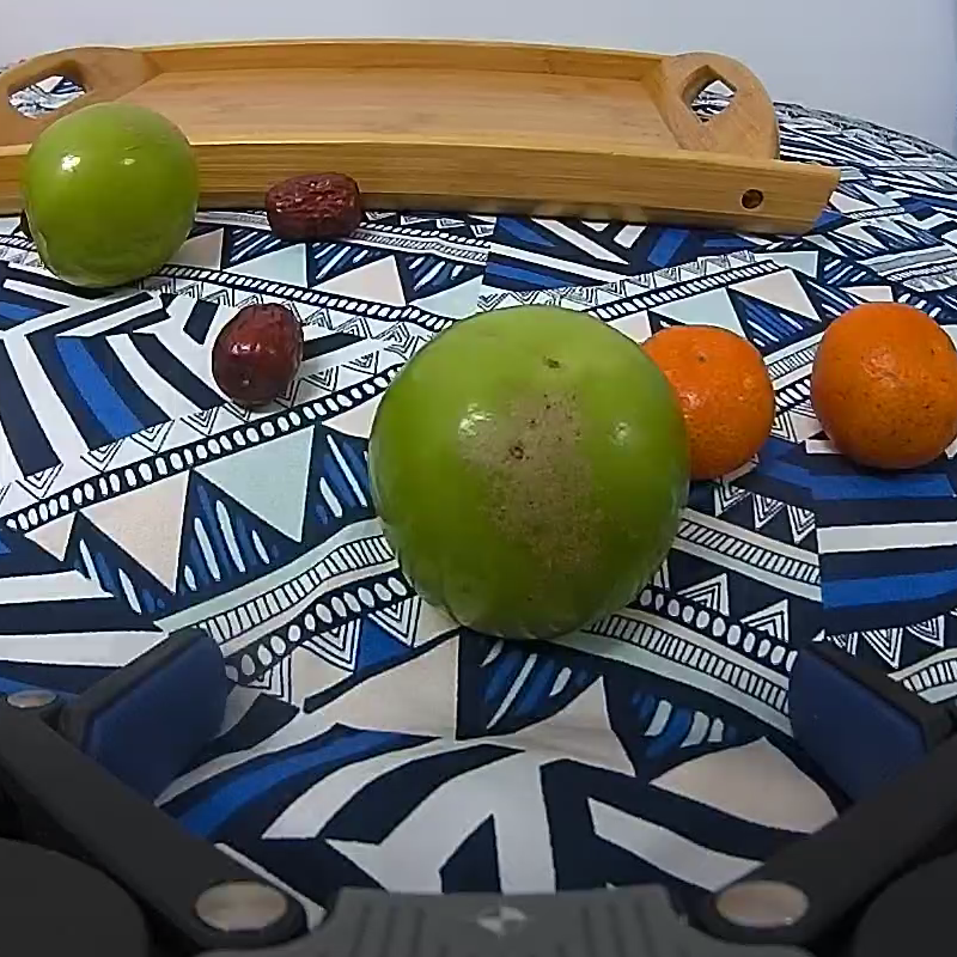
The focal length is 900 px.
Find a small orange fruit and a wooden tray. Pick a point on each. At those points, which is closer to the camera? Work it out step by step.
Small orange fruit: pixel (718, 377), depth ≈ 18.0 cm
Wooden tray: pixel (471, 144), depth ≈ 29.0 cm
Depths: 18.0 < 29.0
Answer: small orange fruit
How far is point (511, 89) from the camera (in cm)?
45.3
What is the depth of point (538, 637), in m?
0.153
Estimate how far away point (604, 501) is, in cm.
13.5
